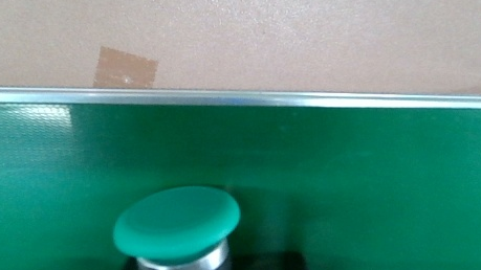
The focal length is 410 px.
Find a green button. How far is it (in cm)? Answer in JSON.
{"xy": [172, 225], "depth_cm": 12.0}
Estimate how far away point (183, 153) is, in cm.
13.7
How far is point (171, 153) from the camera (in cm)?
13.7
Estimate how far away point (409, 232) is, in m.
0.142
